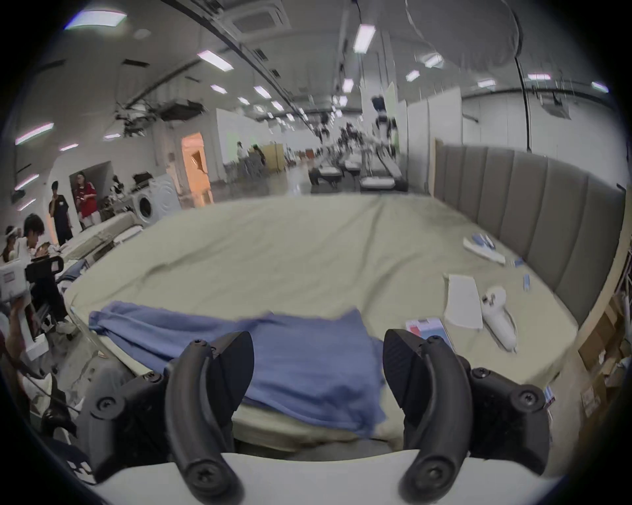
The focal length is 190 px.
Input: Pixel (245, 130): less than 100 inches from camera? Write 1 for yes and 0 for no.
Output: 0
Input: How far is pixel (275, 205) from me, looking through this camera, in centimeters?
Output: approximately 103.5 centimeters
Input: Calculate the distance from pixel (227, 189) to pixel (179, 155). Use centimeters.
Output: approximately 344.3 centimeters
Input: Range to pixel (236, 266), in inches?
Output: approximately 19.5 inches
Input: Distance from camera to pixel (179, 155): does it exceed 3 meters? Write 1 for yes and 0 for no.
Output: 1
